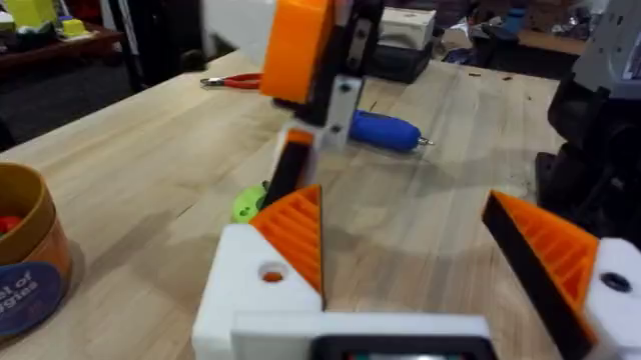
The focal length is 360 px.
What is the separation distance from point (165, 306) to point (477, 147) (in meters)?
0.488

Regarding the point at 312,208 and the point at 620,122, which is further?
the point at 620,122

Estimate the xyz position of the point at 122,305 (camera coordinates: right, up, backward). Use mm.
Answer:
(-174, -109, -326)

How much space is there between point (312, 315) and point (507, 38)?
1752mm

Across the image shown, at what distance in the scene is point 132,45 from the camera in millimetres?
2683

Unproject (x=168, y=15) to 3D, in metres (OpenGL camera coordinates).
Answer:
(-0.128, 0.145, -0.313)

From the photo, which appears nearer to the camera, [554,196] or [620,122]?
[620,122]

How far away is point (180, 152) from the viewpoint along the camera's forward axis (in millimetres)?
536

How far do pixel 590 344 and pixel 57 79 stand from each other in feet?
13.025

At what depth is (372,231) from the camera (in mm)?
412

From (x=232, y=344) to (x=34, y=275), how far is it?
26.7 centimetres

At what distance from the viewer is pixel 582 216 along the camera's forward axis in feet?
1.330

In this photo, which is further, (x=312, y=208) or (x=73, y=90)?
(x=73, y=90)

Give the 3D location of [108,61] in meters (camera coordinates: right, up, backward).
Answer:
(-2.060, 1.207, -3.595)

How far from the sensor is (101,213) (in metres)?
0.423

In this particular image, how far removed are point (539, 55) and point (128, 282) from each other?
1855mm

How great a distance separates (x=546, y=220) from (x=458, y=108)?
563mm

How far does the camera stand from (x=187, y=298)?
0.333 metres

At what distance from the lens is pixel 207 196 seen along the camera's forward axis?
1.486 feet

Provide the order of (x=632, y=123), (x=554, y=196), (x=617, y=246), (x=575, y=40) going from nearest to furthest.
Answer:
(x=617, y=246) < (x=632, y=123) < (x=554, y=196) < (x=575, y=40)

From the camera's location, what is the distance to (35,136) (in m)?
2.375

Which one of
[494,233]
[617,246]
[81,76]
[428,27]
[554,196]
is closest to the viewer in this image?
[617,246]

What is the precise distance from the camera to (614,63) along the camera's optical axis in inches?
12.85
